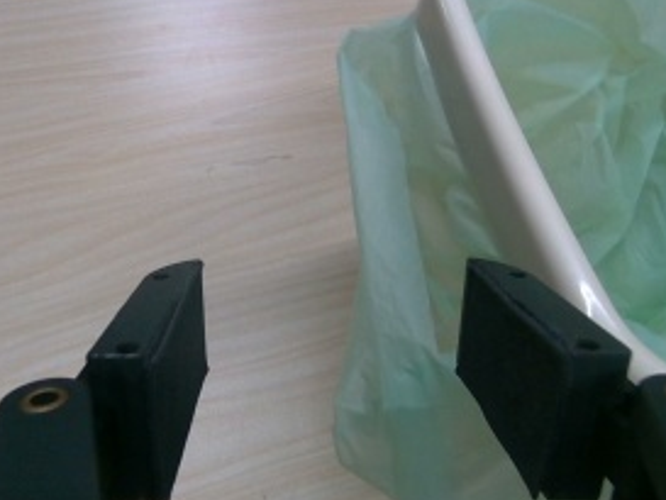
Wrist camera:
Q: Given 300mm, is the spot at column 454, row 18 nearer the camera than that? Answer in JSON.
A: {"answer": true}
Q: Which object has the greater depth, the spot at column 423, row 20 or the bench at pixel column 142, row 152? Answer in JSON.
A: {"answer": "bench at pixel column 142, row 152"}
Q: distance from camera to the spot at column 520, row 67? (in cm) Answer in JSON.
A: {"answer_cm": 19}
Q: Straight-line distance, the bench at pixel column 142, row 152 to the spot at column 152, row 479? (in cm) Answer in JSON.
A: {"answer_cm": 28}
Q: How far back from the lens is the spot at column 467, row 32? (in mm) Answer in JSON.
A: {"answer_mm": 150}
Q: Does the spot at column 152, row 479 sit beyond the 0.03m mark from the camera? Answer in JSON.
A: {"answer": true}
